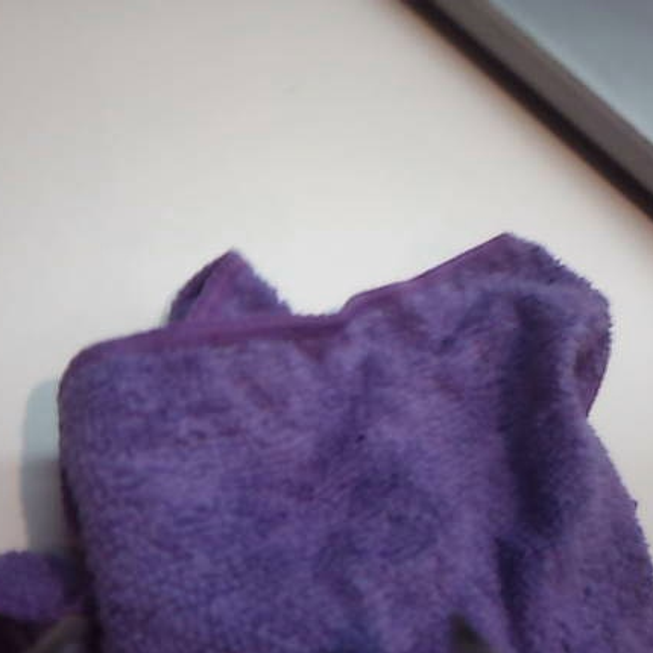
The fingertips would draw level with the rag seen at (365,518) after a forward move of 0.05 m.
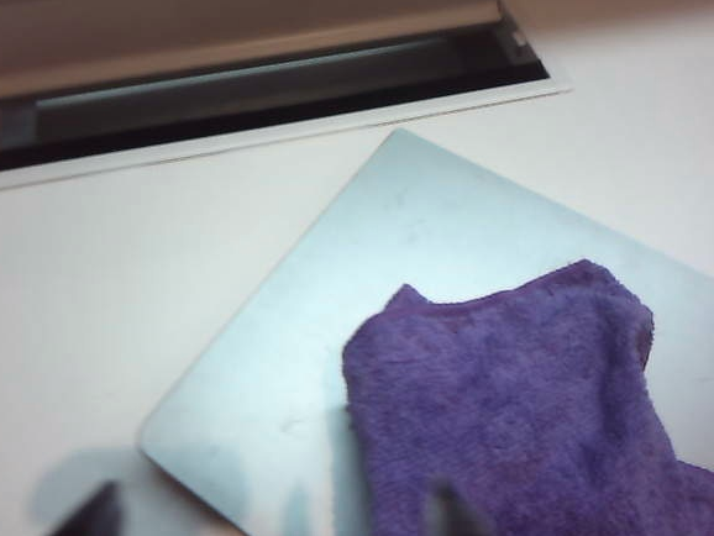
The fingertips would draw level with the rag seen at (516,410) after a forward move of 0.09 m.
